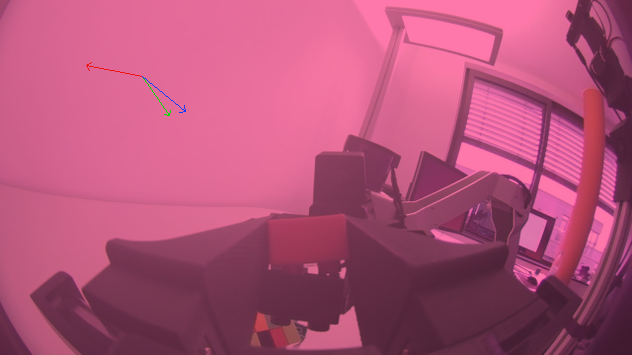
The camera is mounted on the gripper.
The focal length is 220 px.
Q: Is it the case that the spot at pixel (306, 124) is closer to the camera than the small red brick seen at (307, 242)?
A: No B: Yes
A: A
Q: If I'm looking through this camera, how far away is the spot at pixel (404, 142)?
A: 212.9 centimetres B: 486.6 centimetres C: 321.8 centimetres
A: A
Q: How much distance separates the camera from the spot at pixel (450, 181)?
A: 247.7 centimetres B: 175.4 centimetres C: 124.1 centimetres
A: C
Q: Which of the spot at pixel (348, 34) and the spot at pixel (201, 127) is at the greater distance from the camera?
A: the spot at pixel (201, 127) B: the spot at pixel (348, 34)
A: B
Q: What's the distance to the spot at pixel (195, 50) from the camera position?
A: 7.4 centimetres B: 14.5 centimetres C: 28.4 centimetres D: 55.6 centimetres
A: D
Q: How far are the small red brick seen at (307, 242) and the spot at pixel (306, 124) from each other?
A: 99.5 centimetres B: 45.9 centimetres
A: A
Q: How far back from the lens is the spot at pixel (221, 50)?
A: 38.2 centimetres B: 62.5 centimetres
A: B
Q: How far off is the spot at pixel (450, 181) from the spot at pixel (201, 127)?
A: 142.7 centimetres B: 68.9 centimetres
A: A
